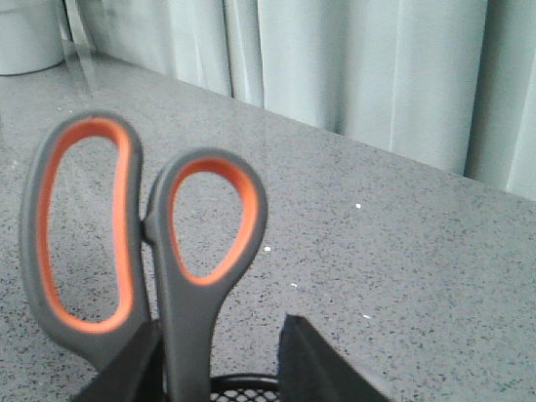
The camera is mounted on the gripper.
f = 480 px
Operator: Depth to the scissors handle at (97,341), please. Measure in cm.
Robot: 11.1 centimetres
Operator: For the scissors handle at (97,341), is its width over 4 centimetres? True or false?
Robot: false
